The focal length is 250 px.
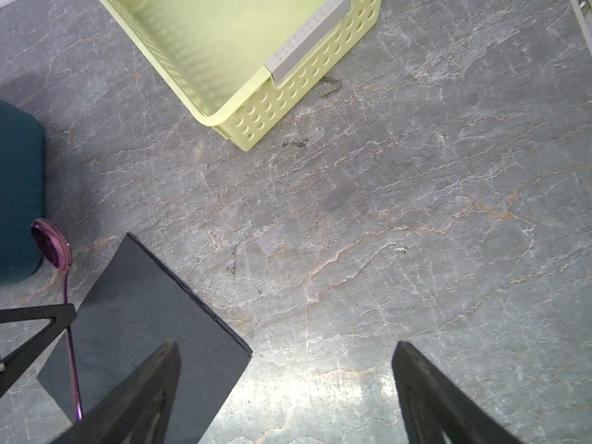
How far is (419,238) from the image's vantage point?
23.2cm

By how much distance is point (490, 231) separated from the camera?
0.730 ft

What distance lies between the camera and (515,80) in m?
0.23

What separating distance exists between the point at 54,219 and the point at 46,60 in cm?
23.4

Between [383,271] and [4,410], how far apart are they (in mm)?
478

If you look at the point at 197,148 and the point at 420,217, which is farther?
the point at 197,148

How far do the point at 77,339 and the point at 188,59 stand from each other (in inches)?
13.47

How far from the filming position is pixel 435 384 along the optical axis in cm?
7.4

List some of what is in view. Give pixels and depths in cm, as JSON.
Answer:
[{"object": "teal oval tub", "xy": [14, 172], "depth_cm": 27.8}, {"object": "yellow-green perforated basket", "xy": [291, 97], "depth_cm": 24.6}]

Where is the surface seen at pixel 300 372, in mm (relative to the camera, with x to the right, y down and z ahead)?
(4, 133, 240)

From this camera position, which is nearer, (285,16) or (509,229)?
(509,229)

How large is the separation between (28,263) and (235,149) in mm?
284

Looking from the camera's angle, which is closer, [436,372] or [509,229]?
[436,372]

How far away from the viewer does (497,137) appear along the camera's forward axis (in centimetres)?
22.9

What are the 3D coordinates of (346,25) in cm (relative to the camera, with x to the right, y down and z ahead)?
(4.6, -16.8, 22.4)

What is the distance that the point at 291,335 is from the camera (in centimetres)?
24.5

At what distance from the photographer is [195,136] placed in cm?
28.8

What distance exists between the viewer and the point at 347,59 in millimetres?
262
